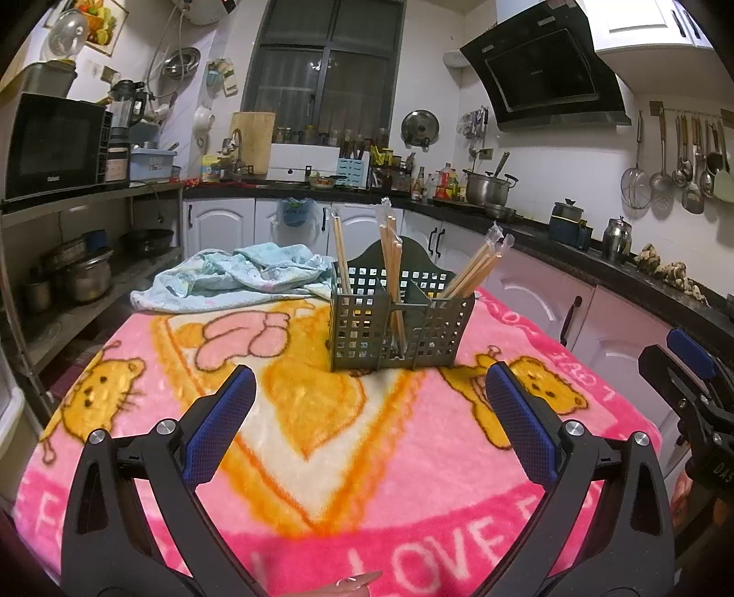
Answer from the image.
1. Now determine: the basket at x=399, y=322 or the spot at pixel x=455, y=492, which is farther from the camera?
The basket at x=399, y=322
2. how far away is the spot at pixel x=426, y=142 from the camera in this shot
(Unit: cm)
191.1 centimeters
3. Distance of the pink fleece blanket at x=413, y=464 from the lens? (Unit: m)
0.222 meters
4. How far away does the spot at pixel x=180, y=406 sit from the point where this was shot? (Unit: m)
0.235 meters
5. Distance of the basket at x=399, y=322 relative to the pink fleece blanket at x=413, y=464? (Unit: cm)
17.1 centimeters
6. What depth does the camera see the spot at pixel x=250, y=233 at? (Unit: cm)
140.8 centimeters
